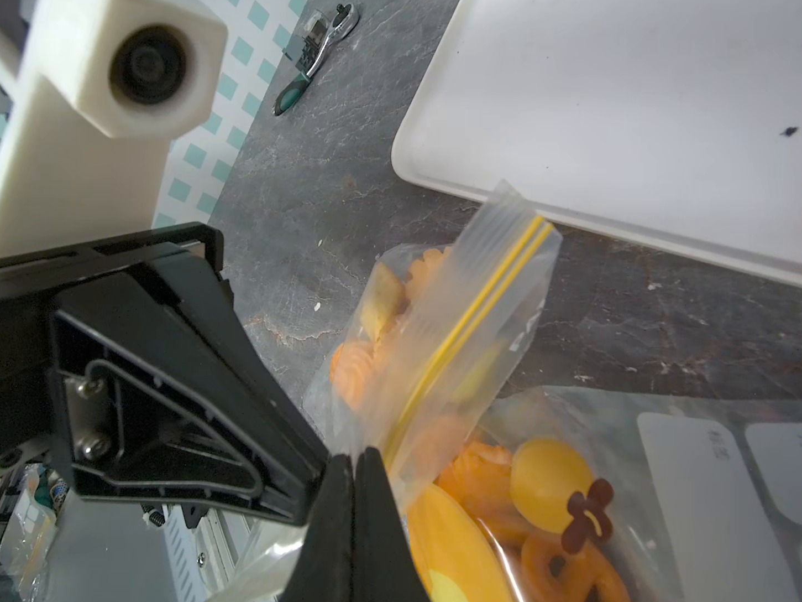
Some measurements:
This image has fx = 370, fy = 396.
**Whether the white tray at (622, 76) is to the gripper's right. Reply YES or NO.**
YES

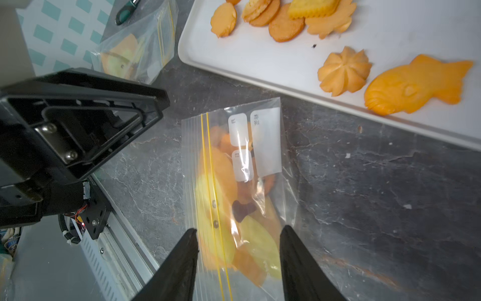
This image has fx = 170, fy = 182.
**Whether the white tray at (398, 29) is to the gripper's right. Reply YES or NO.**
YES

